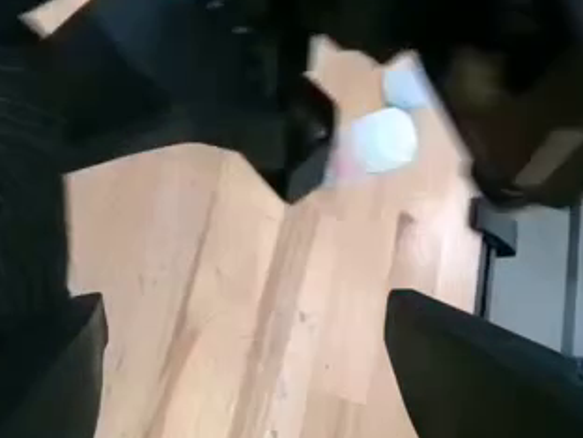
The difference in camera distance, the spot at pixel (423, 154) minus the spot at pixel (243, 356), is 13.2 centimetres.
Of the pair the spot at pixel (19, 319) and the spot at pixel (215, 191), the one farther out is the spot at pixel (215, 191).
From the spot at pixel (19, 319) to the spot at pixel (49, 422) it is 1.9 centimetres.
Looking through the camera, the spot at pixel (49, 422) is about 7.3 centimetres away.
The spot at pixel (234, 392) sits 31.2 centimetres from the camera.
